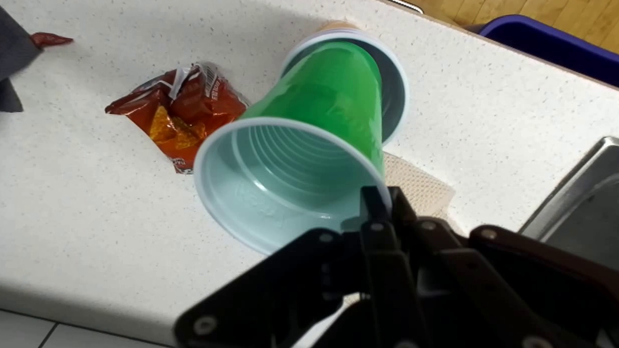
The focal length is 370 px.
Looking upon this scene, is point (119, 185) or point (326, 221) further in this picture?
point (119, 185)

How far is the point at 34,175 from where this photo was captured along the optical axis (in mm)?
472

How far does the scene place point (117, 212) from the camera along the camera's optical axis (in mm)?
496

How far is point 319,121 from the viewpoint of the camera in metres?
0.13

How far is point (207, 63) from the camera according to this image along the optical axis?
1.234 feet

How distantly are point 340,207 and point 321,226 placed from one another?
1.5cm

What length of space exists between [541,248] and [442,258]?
3.5 cm

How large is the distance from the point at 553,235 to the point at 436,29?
312 mm

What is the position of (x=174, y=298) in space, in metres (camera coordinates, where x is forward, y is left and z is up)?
(0.587, 0.215, -0.198)

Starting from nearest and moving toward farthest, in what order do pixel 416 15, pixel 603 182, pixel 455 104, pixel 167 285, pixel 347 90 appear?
pixel 347 90 < pixel 416 15 < pixel 455 104 < pixel 603 182 < pixel 167 285

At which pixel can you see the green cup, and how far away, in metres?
(337, 96), 0.158 metres

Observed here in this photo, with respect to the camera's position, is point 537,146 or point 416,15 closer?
point 416,15

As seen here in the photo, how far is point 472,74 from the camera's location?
363 millimetres

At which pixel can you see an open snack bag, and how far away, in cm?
(207, 98), 34.5 cm

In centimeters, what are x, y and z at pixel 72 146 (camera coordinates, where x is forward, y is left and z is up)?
(44.4, 28.4, 3.3)

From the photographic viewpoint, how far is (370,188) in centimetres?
16.3

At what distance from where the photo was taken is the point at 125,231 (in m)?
0.52

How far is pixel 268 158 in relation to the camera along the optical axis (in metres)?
0.20

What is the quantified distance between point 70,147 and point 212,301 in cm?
44.3
